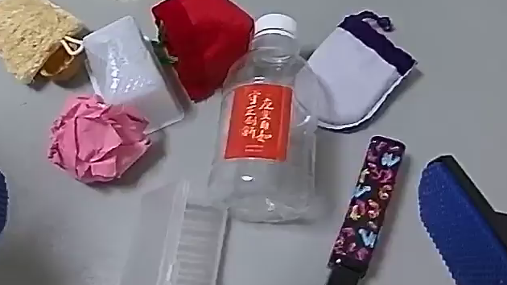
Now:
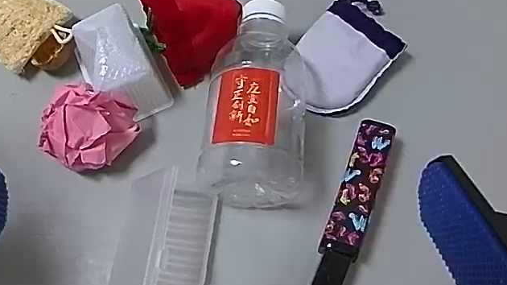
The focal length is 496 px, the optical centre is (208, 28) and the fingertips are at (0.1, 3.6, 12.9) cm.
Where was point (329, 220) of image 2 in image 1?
[339, 236]
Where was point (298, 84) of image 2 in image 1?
[310, 100]
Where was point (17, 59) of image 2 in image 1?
[26, 69]
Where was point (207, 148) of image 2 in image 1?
[218, 163]
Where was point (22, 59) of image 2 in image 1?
[32, 69]
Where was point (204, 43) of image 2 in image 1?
[216, 57]
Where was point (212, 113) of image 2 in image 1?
[224, 128]
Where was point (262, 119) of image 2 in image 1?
[275, 135]
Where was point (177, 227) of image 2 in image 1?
[187, 240]
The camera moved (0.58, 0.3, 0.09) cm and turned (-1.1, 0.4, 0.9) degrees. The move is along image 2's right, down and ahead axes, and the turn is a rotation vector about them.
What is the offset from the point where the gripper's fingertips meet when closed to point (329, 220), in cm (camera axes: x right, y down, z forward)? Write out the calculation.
Match in image 1: (339, 236)
Lens distortion: too large to triangulate
Depth ≈ 25.1 cm
Right of the camera ≈ 6.6 cm
Down from the camera ≈ 10.5 cm
From the fingertips = (right, down, depth) − fingertips = (6.6, 10.5, 25.1) − (0.1, 3.6, 12.9) = (6.5, 6.9, 12.2) cm
Would closing now pinch that exact spot? no
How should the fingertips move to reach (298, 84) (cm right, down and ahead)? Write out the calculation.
Match in image 1: (310, 100)
Lens distortion: small
Corrected for the turn = (310, 100) rotated by (1.1, -0.4, -0.9) degrees = (307, 89)
Disparity in x = 307 − 298 = 9 px, too small to triangulate
Depth ≈ 29.1 cm
Right of the camera ≈ 5.4 cm
Down from the camera ≈ 3.4 cm
From the fingertips = (right, down, depth) − fingertips = (5.4, 3.4, 29.1) − (0.1, 3.6, 12.9) = (5.3, -0.2, 16.2) cm
Would closing now pinch that exact spot? no
